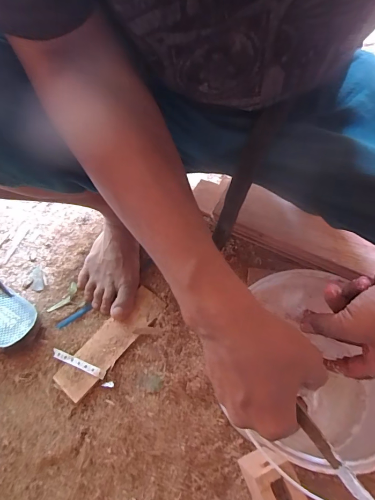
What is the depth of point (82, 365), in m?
0.49
